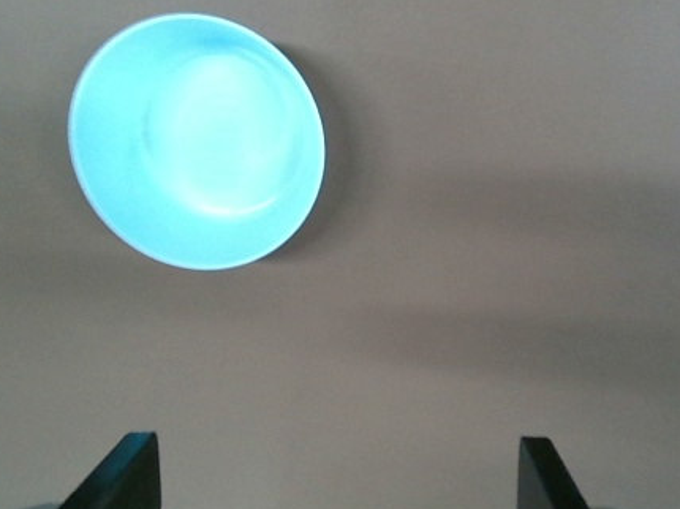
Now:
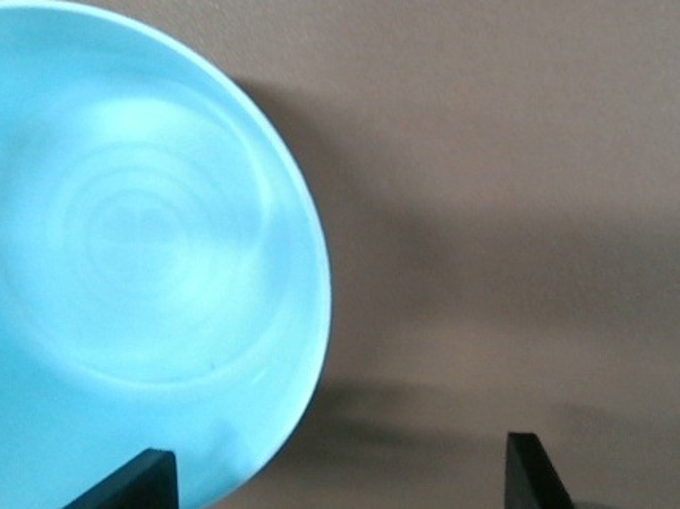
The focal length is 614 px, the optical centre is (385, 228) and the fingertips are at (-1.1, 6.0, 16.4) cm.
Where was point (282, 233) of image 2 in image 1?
[299, 136]
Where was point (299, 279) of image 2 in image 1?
[307, 160]
